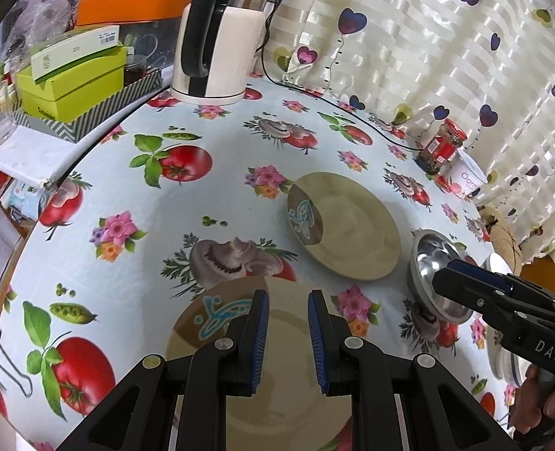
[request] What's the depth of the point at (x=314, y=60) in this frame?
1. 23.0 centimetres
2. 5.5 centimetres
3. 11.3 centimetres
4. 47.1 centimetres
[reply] 4
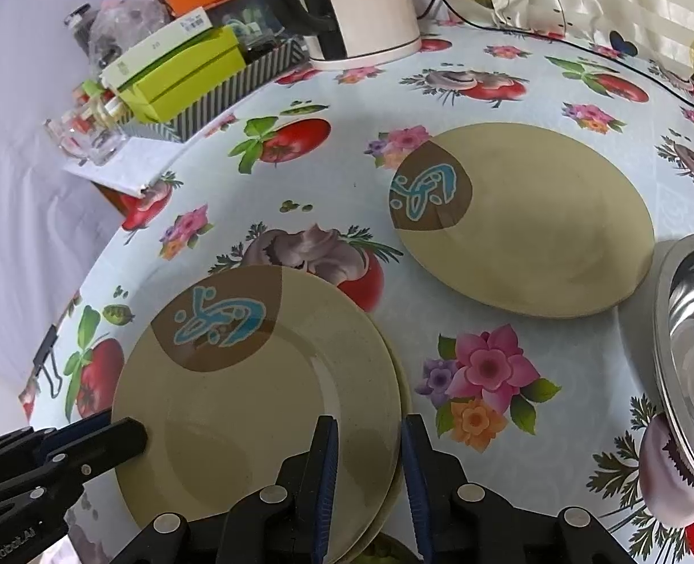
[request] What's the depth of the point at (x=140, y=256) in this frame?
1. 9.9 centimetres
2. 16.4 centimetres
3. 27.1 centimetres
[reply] 3
